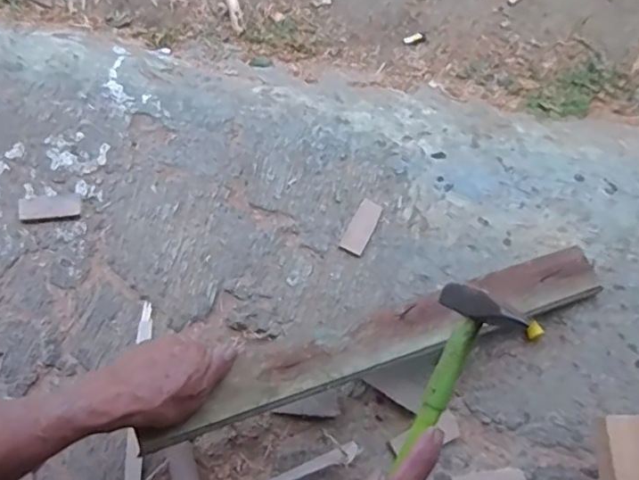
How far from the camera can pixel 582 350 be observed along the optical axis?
0.73m

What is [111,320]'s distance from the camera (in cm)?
65.5

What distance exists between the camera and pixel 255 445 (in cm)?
64.5

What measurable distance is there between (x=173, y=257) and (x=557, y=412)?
0.49m

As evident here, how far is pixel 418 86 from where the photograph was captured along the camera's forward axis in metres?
0.97

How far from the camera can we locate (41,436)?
39.2cm

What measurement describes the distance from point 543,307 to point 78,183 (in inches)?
23.02

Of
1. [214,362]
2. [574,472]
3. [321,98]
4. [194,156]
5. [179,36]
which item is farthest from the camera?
[179,36]

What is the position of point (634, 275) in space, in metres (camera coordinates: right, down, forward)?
(0.383, 0.049, 0.781)

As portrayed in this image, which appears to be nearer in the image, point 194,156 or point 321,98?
point 194,156

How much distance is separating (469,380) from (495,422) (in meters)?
0.06

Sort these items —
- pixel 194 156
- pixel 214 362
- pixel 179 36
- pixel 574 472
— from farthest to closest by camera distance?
pixel 179 36, pixel 194 156, pixel 574 472, pixel 214 362

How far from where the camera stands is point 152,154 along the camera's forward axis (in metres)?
0.75

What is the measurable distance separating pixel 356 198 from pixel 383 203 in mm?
35

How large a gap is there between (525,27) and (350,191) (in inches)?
20.20

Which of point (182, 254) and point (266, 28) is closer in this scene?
point (182, 254)

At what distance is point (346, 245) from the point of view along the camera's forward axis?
0.74 metres

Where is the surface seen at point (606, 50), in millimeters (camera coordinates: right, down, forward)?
(463, -305, 1077)

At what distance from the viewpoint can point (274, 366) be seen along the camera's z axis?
1.842ft

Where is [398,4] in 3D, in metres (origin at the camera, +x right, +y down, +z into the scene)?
(0.126, -0.394, 1.058)

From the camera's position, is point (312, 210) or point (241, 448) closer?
point (241, 448)

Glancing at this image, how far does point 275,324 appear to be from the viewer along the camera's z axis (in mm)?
686

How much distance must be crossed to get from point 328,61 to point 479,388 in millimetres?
573
